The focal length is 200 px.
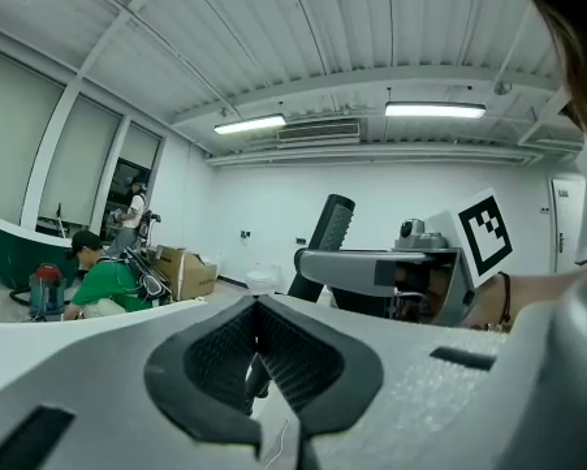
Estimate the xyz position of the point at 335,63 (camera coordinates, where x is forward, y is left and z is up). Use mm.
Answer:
(1646, -539, 1790)

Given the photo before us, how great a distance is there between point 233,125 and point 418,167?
3.15 metres

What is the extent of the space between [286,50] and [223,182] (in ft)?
10.26

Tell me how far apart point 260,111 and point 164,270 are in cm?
275.6

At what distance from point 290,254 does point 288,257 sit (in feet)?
0.23

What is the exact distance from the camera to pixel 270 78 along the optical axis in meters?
1.92

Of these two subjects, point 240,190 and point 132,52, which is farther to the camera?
point 240,190

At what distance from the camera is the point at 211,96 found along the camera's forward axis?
7.283ft

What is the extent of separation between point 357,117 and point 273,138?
5.135 ft

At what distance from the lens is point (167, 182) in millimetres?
3037

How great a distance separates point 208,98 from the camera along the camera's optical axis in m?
2.25

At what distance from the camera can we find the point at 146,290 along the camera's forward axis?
3.725 ft

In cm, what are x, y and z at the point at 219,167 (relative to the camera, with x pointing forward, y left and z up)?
(413.6, 169.7, 155.9)

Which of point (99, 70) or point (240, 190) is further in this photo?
point (240, 190)

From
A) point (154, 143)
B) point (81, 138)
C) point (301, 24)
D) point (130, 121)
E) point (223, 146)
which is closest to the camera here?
point (301, 24)

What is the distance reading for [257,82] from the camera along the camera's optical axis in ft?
6.51

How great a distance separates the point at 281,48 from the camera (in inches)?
57.96

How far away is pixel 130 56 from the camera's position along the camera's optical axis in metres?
1.23

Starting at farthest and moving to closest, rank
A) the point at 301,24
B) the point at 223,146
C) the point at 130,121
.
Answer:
the point at 223,146
the point at 130,121
the point at 301,24

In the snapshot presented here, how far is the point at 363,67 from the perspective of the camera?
65.69 inches

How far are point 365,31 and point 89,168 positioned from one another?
3.85 meters

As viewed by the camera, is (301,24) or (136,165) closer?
(301,24)

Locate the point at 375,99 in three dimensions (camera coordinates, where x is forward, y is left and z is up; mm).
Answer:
(2173, -1149, 1692)
